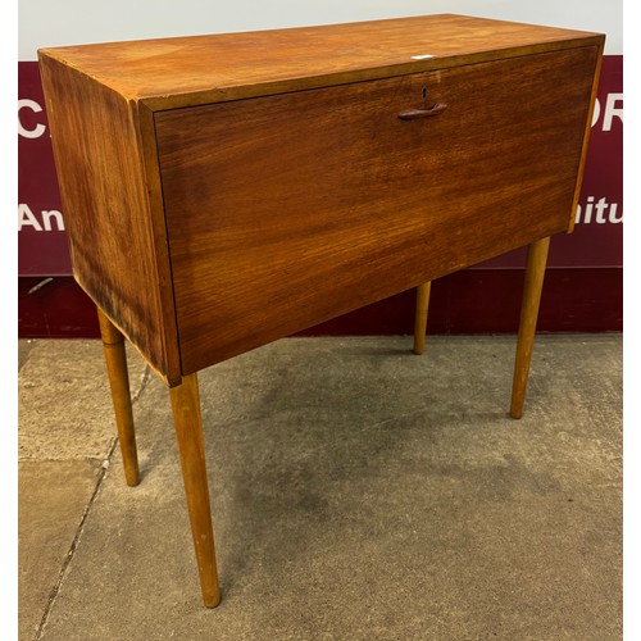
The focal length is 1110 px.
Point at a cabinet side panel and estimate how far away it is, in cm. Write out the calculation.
Location: (107, 207)
Edges: (66, 66), (168, 381)
Span in pixels = √((168 - 66)² + (381 - 66)²) = 331 px
Physical span ≈ 54.8 cm
Depth = focal length × physical span / span in pixels = 1110 × 54.8 / 331 = 183.8 cm
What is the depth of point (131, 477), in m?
2.37
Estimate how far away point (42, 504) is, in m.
2.33
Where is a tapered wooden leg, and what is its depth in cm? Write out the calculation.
Location: (195, 482)
Edges: (185, 377), (210, 605)
Span in pixels = √((210 - 185)² + (605 - 377)²) = 229 px
Physical span ≈ 40.6 cm
Depth = focal length × physical span / span in pixels = 1110 × 40.6 / 229 = 196.8 cm
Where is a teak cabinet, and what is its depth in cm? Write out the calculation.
Location: (307, 183)
Edges: (76, 260), (594, 91)
Span in pixels = √((594 - 76)² + (260 - 91)²) = 545 px
Physical span ≈ 91.8 cm
Depth = focal length × physical span / span in pixels = 1110 × 91.8 / 545 = 187.0 cm
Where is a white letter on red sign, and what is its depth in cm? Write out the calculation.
Location: (33, 109)
Edges: (26, 98), (32, 137)
Span in pixels = √((32 - 26)² + (137 - 98)²) = 39 px
Physical span ≈ 9.8 cm
Depth = focal length × physical span / span in pixels = 1110 × 9.8 / 39 = 278.9 cm
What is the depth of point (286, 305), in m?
1.89
